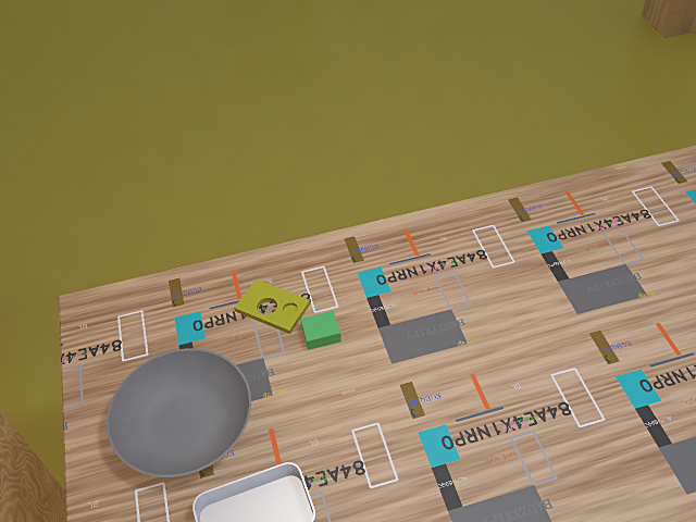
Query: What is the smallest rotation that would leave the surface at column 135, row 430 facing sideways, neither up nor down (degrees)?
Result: 55
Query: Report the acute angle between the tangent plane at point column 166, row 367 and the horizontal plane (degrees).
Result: 50
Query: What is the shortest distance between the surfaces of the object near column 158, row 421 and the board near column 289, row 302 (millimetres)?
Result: 90
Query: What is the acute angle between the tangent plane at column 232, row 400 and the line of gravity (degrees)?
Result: 52
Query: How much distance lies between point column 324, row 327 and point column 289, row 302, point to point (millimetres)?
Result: 72
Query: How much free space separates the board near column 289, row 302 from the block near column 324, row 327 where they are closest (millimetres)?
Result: 9
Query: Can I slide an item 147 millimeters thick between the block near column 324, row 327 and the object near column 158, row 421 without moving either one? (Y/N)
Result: N.
